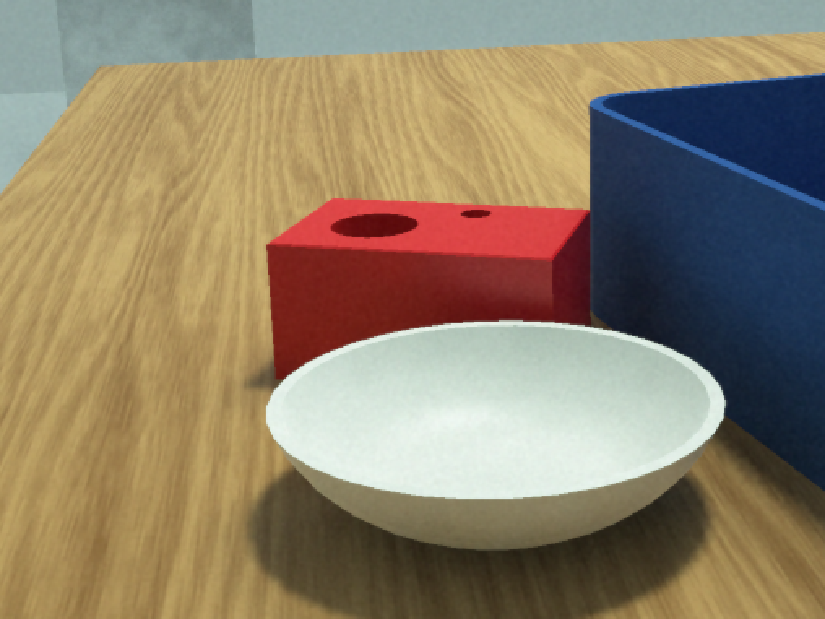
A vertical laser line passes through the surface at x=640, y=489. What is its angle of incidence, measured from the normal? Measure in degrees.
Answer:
61
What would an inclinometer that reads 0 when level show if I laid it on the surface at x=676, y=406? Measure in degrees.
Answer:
55
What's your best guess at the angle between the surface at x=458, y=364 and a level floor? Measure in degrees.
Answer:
55
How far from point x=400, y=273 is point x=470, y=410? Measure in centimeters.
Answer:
4.3
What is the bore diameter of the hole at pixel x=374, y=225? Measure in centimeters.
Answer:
2.3
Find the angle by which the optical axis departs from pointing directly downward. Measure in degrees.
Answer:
71
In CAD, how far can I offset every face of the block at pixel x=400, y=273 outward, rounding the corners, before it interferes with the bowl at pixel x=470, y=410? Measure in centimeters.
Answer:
0.8
